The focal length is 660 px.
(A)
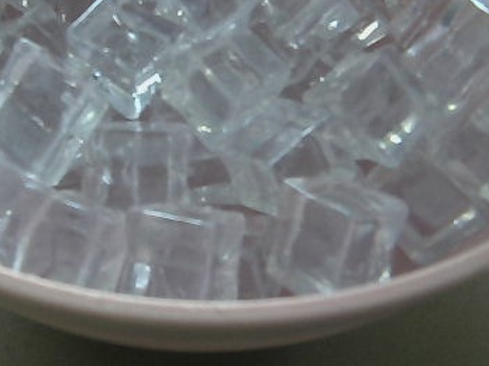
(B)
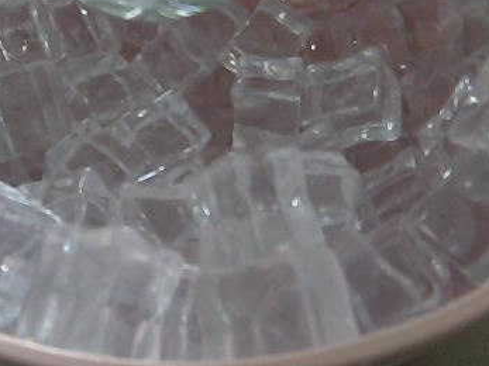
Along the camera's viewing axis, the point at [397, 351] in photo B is one hundred eight millimetres out.
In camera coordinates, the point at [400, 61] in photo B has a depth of two hundred six millimetres.
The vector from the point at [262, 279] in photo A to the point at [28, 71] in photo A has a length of sixty-nine millimetres.
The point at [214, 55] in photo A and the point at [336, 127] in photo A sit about thirty-six millimetres from each other.
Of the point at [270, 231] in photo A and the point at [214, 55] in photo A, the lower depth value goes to the point at [270, 231] in photo A.
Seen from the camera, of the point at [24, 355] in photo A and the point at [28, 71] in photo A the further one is the point at [24, 355] in photo A.
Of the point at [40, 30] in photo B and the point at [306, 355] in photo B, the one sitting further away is the point at [40, 30] in photo B.
